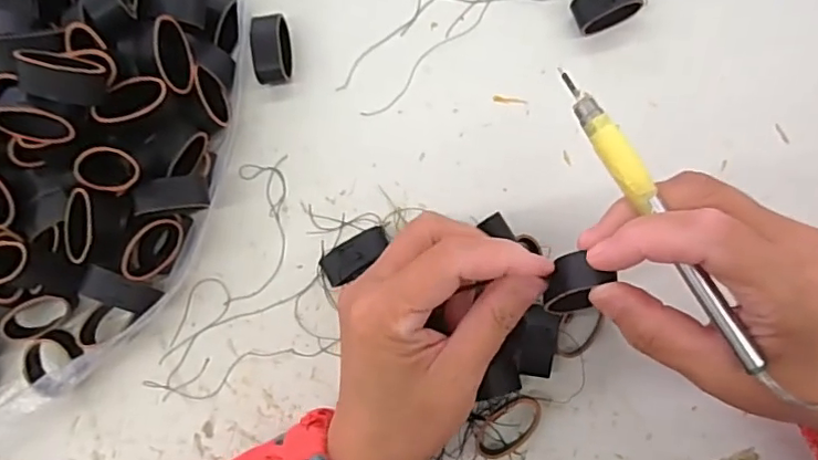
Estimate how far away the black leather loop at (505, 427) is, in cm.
34.3
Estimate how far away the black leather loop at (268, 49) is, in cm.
37.2
